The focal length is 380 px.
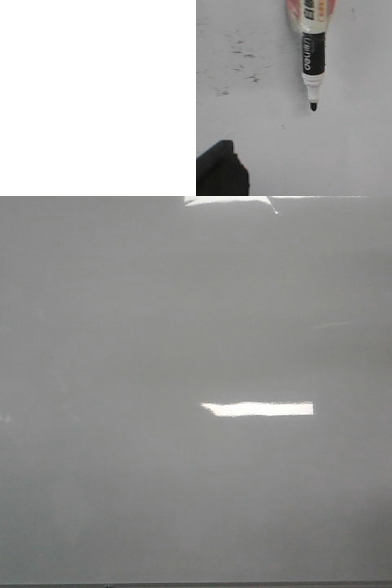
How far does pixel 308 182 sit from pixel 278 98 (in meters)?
0.080

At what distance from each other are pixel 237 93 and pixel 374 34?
0.104 metres

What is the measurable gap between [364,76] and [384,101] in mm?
26

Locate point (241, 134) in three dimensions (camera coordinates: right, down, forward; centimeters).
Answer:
(-3.8, 2.7, 29.4)

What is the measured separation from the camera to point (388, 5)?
9.80 inches

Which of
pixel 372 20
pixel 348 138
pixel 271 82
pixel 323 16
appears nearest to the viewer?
pixel 323 16

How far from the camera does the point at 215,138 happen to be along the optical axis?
0.970 feet

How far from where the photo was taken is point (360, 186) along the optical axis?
0.320m

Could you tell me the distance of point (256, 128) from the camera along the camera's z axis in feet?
0.958

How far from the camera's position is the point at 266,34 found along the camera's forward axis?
0.258 m

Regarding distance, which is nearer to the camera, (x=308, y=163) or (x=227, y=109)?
(x=227, y=109)

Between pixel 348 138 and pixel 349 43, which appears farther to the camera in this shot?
pixel 348 138

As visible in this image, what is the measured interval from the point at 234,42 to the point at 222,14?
20 mm

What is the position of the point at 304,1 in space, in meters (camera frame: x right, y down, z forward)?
(0.006, -0.057, 0.224)

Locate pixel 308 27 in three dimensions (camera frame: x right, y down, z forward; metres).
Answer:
(0.009, -0.042, 0.230)

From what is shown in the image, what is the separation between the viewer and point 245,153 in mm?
302

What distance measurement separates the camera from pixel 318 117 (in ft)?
0.947

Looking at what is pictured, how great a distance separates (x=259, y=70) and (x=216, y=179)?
0.562ft

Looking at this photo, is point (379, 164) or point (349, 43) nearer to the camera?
point (349, 43)

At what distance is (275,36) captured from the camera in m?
0.259

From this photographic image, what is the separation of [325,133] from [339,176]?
0.044 meters

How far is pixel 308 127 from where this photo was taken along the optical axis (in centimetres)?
29.2

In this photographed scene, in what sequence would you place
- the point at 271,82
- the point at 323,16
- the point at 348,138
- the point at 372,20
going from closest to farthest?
the point at 323,16
the point at 372,20
the point at 271,82
the point at 348,138
